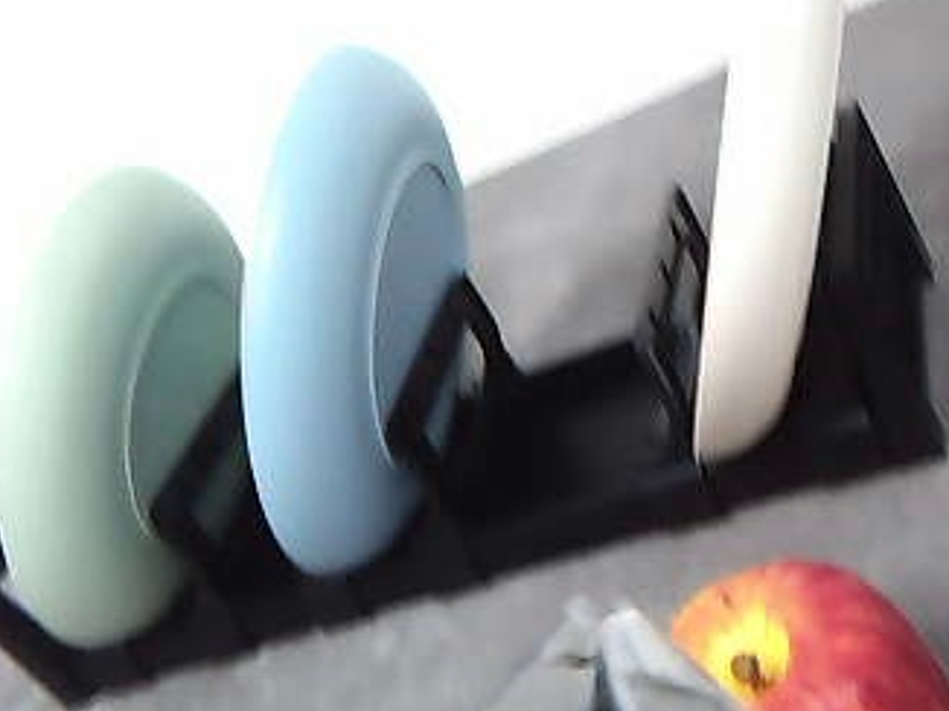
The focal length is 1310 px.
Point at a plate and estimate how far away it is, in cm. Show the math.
Pixel: (362, 237)
Edges: (296, 564), (396, 66)
Size in the image = sqrt((396 - 296)**2 + (564 - 66)**2) = 508 px
Physical size ~ 17.4 cm
Distance from the camera = focal length * physical size / size in the image = 1310 * 17.4 / 508 = 44.9 cm
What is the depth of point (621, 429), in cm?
52.4
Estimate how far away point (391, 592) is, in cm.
50.7
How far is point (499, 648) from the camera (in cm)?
46.1
